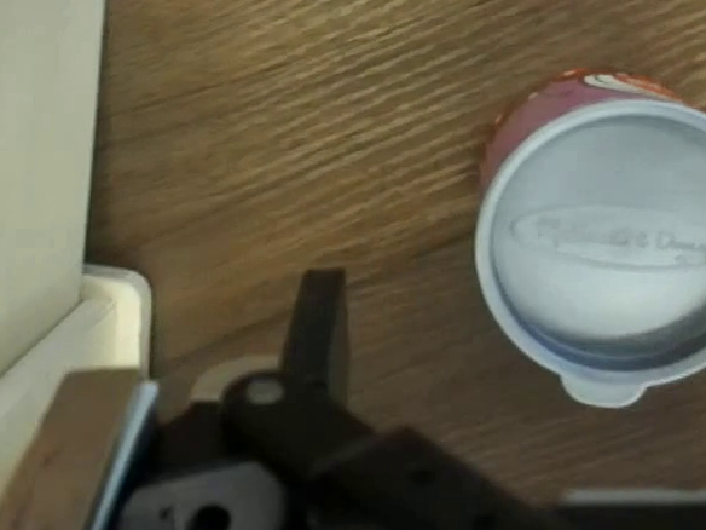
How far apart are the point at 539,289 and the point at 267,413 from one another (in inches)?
3.28

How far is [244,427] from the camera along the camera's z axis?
110 millimetres

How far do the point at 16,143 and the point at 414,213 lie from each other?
0.11 meters

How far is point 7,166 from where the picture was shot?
0.21m

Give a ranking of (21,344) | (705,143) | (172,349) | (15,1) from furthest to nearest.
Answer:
(172,349) > (21,344) > (15,1) > (705,143)

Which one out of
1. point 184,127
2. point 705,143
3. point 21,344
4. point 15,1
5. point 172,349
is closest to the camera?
point 705,143

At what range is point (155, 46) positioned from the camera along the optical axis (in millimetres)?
252

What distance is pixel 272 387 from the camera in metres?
0.12

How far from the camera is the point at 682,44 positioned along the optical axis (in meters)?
0.23

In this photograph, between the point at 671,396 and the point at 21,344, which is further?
the point at 671,396

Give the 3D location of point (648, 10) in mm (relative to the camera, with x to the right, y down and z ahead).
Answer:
(78, -68, 226)

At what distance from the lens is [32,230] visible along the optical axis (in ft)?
0.75

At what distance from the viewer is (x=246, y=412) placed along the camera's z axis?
112 mm

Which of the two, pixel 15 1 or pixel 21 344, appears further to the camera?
pixel 21 344

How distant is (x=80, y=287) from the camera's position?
264mm

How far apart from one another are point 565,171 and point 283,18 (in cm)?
10.7

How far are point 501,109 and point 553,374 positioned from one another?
83 millimetres

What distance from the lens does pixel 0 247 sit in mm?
214

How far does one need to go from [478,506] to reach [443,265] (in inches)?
6.93

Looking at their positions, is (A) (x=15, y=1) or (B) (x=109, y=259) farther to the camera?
(B) (x=109, y=259)

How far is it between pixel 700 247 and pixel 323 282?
77mm

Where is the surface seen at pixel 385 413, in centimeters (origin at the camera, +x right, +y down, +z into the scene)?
(1.0, 4.6, 28.1)

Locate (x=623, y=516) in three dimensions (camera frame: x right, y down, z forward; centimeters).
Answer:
(2.8, 2.6, 9.2)
